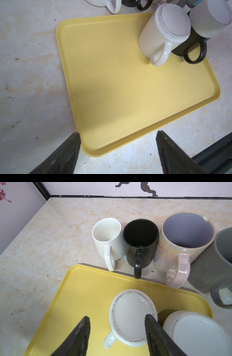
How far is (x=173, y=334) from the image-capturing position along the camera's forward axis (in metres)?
0.130

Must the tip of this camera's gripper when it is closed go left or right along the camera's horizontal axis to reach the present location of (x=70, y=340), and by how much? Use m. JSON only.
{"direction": "left", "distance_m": 0.030}

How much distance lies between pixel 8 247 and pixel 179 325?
0.679 m

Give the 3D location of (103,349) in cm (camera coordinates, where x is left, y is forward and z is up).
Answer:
(2.8, 22.3, -16.7)

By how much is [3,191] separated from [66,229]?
0.354 metres

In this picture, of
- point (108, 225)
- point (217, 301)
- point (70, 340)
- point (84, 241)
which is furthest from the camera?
point (84, 241)

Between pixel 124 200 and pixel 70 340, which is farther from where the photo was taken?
pixel 124 200

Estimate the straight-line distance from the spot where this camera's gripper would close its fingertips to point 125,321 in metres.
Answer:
0.078

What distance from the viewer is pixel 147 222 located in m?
0.226

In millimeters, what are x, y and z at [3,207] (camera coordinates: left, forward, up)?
(533, 453, 274)

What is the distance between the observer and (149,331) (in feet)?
0.282

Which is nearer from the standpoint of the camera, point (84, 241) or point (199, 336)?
point (199, 336)

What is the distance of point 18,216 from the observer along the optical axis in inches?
20.00

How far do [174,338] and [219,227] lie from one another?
0.349 m

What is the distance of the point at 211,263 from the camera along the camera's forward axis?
0.164 metres

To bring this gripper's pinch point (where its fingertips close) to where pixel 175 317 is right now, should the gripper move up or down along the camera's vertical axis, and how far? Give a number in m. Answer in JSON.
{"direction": "down", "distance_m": 0.018}

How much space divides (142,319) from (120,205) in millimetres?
423

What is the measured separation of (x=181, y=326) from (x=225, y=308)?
0.107 meters

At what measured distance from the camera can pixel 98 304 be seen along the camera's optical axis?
26.5cm

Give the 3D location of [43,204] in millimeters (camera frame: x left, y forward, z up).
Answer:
(455, 597, 376)

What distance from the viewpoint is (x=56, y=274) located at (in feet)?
1.096

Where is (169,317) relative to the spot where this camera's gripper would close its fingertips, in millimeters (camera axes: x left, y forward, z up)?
(-84, 59, -25)

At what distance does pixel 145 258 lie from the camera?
0.766ft

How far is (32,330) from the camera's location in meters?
0.275

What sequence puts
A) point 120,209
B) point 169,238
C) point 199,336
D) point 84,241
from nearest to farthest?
point 199,336 < point 169,238 < point 84,241 < point 120,209

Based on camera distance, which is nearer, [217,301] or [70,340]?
[70,340]

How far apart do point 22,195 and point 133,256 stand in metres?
0.691
